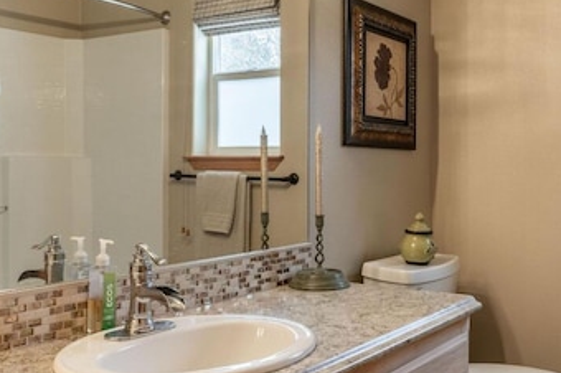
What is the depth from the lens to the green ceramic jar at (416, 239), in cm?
259.4
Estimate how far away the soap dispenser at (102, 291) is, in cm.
150.4
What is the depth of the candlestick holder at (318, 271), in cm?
204.1
